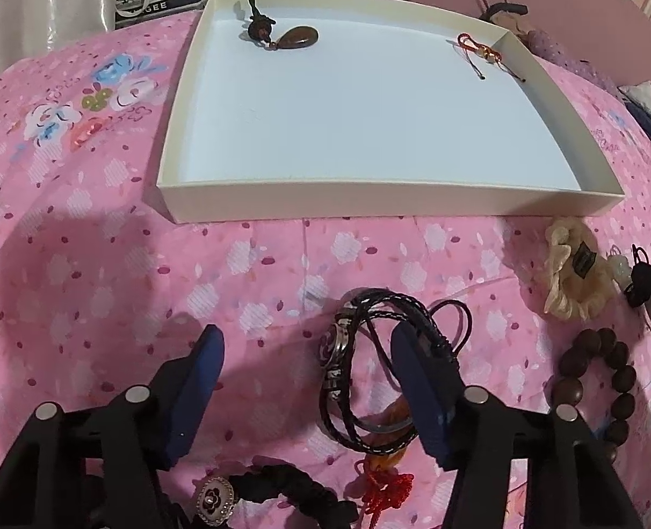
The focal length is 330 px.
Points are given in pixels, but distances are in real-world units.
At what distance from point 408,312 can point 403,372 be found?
0.05m

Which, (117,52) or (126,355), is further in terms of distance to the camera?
(117,52)

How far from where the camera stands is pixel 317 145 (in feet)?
0.62

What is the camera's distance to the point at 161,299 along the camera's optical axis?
0.455 feet

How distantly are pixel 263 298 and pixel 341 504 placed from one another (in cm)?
9.6

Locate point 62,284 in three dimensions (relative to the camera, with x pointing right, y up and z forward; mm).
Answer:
(-133, -12, 129)

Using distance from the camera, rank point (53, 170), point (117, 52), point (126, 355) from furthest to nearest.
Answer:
point (117, 52) → point (53, 170) → point (126, 355)

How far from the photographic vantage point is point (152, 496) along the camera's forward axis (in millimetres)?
42

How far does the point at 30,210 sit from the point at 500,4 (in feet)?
4.31

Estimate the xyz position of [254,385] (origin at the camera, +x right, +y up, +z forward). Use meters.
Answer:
(-0.029, -0.051, 0.131)

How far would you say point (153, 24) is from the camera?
0.22 metres

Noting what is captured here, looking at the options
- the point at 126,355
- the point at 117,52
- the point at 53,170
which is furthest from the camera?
the point at 117,52

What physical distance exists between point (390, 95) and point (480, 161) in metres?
0.08

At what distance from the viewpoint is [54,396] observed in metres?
0.11

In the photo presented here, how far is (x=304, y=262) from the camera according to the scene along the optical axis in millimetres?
158

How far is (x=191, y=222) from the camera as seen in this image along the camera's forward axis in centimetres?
15.4

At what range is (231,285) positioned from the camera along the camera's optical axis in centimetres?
14.8

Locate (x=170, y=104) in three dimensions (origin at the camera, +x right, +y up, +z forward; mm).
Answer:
(-100, 104, 182)

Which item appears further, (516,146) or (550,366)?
(516,146)

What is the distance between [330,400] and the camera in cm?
13.1

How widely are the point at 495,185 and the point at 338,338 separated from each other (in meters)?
0.11

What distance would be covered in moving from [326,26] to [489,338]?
0.948ft

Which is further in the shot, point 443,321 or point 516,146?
point 516,146
